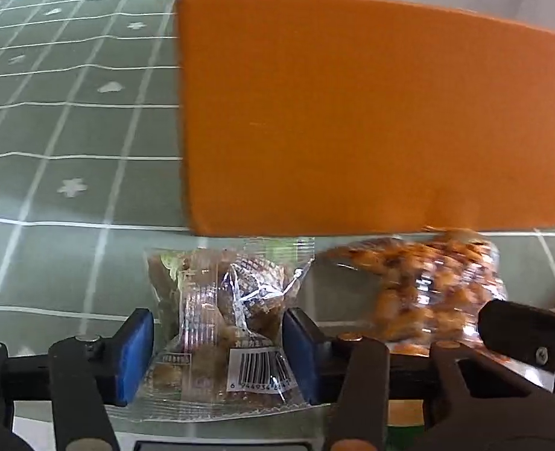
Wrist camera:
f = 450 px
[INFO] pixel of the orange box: (402,124)
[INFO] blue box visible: 0
